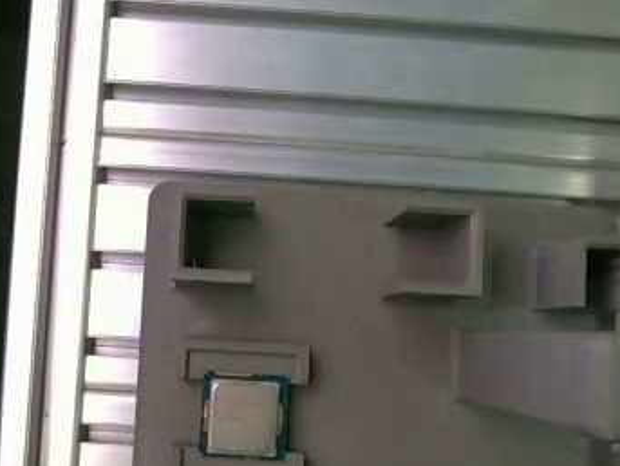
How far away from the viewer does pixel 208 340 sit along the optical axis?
312 mm

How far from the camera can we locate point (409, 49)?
35.9 cm

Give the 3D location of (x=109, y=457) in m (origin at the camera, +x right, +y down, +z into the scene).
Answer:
(-0.092, 0.103, 0.315)

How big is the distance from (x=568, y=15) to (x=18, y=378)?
0.315m

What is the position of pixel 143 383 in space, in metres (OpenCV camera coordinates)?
(-0.075, 0.068, 0.314)

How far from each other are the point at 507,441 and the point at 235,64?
217 millimetres

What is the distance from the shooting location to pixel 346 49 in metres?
0.355

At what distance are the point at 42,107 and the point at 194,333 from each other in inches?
5.05

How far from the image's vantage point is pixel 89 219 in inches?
12.92

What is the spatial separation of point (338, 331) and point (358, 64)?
12.8 cm

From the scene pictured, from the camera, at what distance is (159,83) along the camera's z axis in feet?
1.121

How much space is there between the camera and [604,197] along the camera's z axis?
1.187 feet

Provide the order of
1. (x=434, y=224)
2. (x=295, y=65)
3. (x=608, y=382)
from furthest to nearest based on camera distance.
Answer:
(x=295, y=65)
(x=434, y=224)
(x=608, y=382)

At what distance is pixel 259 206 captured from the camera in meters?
0.334

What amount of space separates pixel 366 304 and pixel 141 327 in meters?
0.103

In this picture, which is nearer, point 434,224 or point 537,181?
point 434,224

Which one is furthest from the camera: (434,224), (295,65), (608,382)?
(295,65)

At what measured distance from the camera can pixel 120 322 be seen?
0.324 meters

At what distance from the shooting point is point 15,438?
30.9 cm

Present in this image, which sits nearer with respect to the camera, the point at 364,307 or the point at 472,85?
the point at 364,307

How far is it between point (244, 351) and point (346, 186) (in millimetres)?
94

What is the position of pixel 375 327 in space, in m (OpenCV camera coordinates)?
(0.029, 0.044, 0.331)

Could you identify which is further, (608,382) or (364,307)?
(364,307)
